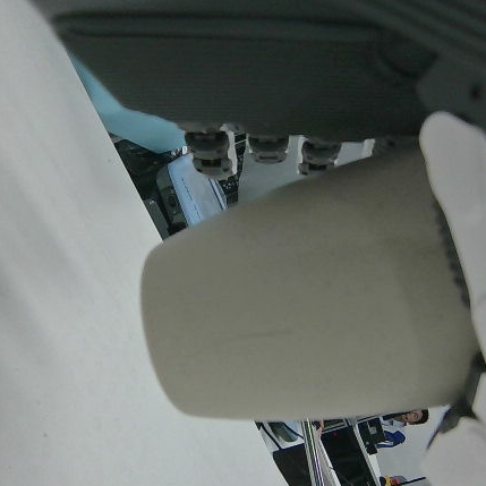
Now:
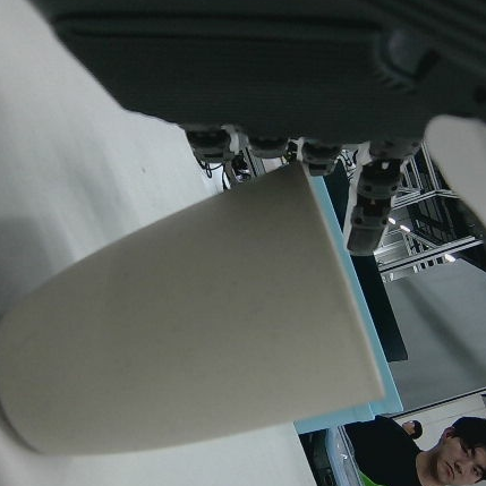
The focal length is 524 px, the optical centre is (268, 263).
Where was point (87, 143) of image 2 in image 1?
out of view
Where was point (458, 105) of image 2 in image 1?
on the gripper
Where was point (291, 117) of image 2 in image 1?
on the gripper
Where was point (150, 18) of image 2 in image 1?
on the gripper
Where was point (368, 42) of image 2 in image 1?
on the gripper
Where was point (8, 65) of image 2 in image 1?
out of view
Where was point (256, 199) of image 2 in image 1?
moved
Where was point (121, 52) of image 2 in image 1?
on the gripper
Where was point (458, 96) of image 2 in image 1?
on the gripper
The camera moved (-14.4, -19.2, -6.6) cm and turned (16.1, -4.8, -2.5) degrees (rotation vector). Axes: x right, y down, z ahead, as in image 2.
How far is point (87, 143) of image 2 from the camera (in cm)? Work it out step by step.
In image 1: out of view, so can't triangulate
Estimated depth ≈ 28.2 cm
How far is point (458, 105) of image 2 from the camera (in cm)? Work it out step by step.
In image 1: it moves with the camera, so can't triangulate
Estimated depth ≈ 7.5 cm
